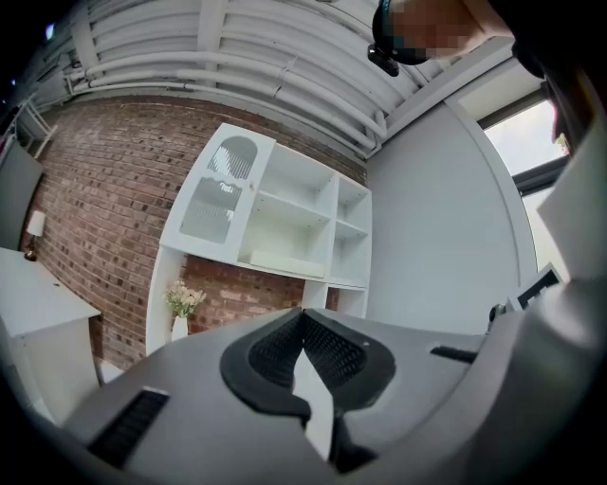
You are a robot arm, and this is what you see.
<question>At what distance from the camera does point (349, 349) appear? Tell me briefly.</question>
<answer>Maybe 6.1 cm.</answer>
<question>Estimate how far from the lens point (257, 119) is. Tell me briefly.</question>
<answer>Somewhere near 104.9 cm.</answer>
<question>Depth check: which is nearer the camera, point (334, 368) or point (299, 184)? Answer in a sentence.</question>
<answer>That's point (334, 368).</answer>
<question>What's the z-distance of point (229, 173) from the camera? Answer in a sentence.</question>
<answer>That's 53.7 cm.</answer>
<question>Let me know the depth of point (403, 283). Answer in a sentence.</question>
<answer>I'd estimate 89.1 cm.</answer>
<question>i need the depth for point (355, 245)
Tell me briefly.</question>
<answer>Somewhere near 92.8 cm.</answer>
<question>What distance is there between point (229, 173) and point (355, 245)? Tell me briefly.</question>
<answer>~82.9 cm</answer>
